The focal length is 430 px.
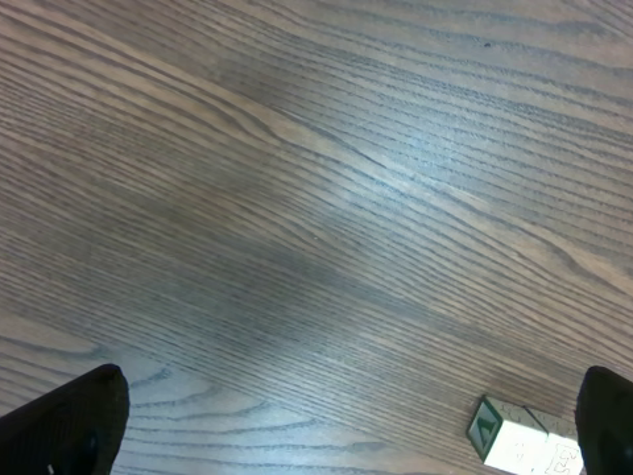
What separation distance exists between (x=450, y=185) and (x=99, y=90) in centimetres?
19.9

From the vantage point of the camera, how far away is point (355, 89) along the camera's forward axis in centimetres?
23.7

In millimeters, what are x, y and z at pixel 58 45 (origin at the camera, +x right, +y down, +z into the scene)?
(-133, -99, 229)

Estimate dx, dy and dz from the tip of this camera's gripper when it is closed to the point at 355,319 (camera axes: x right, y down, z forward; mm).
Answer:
(18, 16, 163)

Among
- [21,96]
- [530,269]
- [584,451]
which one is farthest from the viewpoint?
[530,269]

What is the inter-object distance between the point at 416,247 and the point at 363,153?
6.3cm

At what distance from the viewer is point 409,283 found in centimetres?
25.5

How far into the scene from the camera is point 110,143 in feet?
0.78

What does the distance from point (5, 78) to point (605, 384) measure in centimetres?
28.6

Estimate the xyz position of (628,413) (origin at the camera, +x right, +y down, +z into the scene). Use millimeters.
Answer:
(54, 30, 70)

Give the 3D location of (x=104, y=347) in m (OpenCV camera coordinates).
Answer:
(-0.122, 0.064, 0.254)

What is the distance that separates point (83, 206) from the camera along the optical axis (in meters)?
0.24

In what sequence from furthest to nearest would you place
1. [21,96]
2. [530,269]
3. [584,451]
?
[530,269] > [21,96] > [584,451]

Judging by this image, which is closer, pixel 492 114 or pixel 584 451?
pixel 584 451

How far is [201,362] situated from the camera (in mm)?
258

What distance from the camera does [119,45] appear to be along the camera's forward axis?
23.0cm

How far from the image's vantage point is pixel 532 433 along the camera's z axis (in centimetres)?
24.1

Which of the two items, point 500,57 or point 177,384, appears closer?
point 500,57

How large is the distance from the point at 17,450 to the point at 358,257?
0.656ft

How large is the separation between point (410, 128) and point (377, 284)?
0.09m

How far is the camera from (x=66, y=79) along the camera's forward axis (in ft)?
0.76

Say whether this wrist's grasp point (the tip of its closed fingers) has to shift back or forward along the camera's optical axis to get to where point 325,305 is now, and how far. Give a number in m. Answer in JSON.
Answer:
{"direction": "forward", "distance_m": 0.160}

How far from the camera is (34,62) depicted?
23.0cm

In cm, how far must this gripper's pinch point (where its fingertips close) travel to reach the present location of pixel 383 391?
18.5

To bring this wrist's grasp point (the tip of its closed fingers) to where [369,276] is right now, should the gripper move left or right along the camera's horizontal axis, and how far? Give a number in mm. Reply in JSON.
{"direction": "right", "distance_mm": 26}

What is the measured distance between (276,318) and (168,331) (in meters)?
0.06

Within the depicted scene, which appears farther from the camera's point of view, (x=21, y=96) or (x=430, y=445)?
(x=430, y=445)
